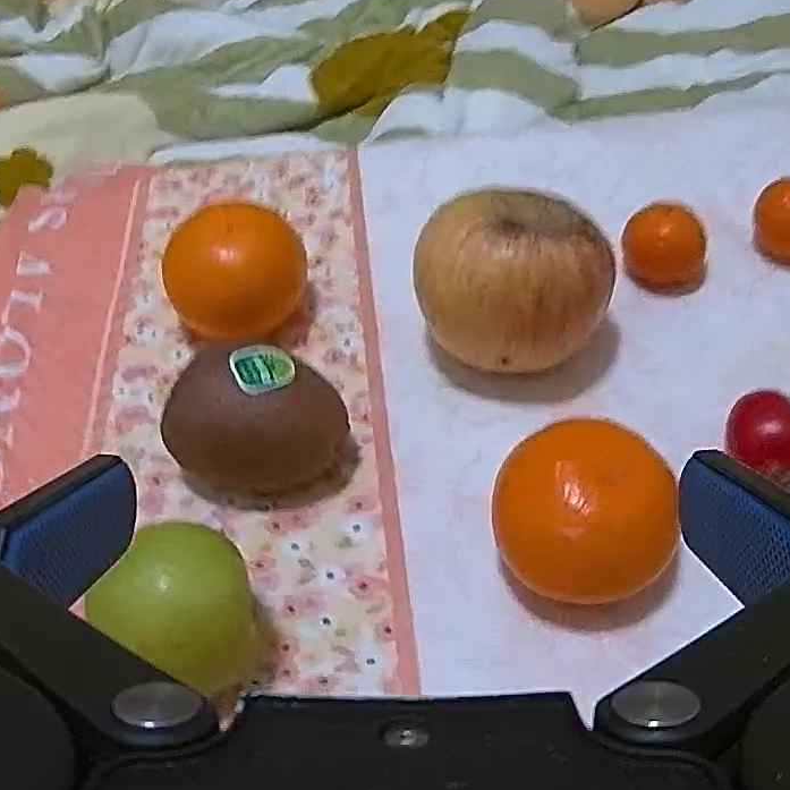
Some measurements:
Tallying items from right to left across the image, does the kiwi get tallied before the orange at (582, 500)?

No.

In a copy of this image mirrored left-to-right, is the kiwi to the left or right of the orange at (582, 500)?

Right.

